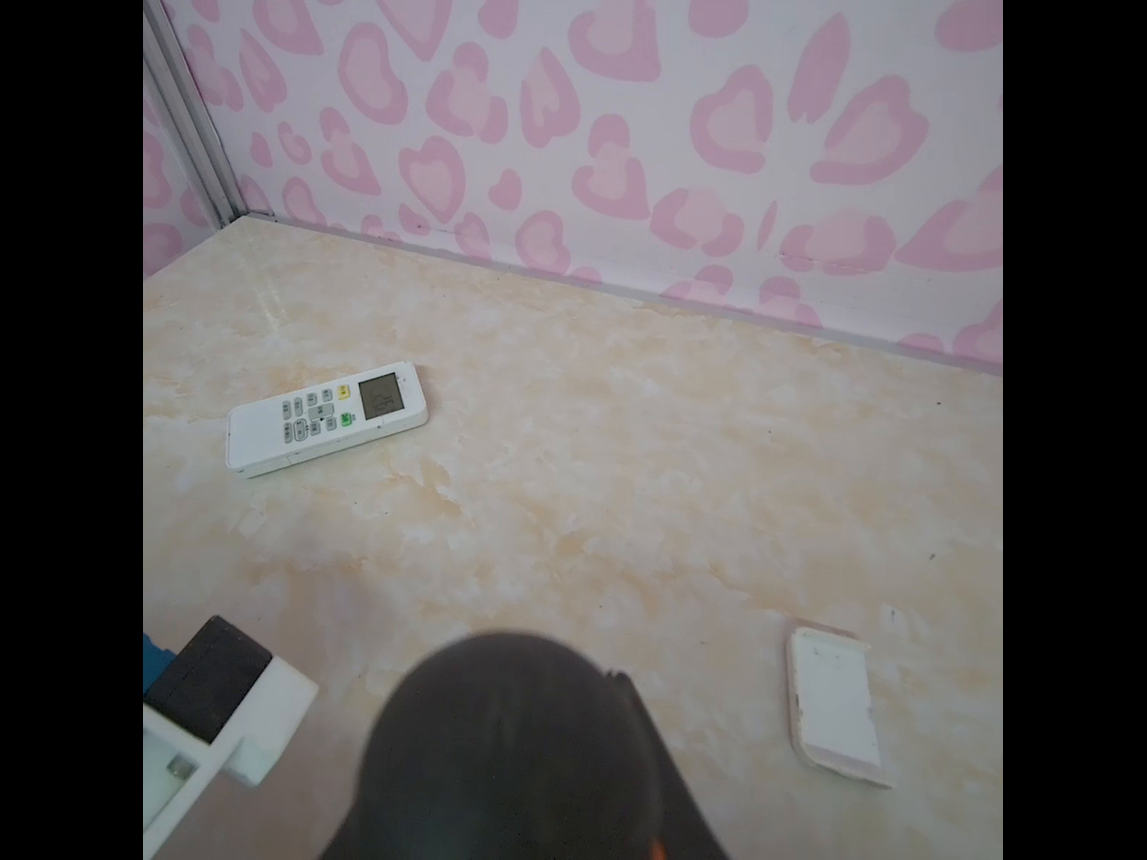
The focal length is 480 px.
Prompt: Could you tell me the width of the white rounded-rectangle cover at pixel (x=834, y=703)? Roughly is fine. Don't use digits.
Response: Forty-one millimetres.

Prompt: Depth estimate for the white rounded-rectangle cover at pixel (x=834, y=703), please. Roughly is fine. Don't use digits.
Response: Two hundred twenty-two millimetres.

